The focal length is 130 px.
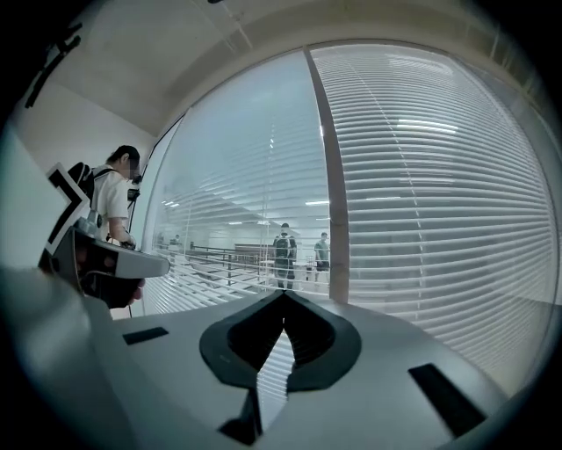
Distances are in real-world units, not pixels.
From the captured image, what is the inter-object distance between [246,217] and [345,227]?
0.246 m

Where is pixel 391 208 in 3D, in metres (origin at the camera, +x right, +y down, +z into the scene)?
(0.210, -0.028, 0.211)

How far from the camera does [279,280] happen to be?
0.277m

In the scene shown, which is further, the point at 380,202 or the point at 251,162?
the point at 251,162

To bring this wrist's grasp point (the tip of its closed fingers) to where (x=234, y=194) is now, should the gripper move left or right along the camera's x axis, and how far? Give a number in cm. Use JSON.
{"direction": "left", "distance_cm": 13.6}

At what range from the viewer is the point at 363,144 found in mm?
251

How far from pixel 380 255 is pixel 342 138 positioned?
0.892ft

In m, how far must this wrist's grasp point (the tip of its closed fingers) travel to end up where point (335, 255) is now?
0.153

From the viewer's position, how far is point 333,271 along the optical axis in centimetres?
21.8

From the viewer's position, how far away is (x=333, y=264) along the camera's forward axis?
0.721 ft

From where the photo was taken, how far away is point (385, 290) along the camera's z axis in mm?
190

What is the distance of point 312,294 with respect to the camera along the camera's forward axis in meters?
0.244

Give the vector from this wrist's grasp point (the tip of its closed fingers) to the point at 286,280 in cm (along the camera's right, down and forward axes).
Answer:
(1.7, 6.7, 15.7)

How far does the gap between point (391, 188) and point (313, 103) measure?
352 millimetres

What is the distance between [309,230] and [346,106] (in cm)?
36.9

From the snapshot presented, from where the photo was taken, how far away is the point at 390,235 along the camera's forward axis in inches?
8.07

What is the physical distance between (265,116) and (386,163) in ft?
1.383

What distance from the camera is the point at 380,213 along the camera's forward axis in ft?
0.717

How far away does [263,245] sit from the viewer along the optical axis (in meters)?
0.314

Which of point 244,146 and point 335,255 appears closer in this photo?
point 335,255

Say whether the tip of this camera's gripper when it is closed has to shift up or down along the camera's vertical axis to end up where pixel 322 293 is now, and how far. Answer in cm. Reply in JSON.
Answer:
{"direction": "down", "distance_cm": 8.4}

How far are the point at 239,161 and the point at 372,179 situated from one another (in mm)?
392

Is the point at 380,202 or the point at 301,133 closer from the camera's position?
the point at 380,202

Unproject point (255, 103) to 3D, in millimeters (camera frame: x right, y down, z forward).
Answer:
(-109, -506, 440)

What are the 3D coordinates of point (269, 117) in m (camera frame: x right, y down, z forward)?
(-0.044, -0.373, 0.392)
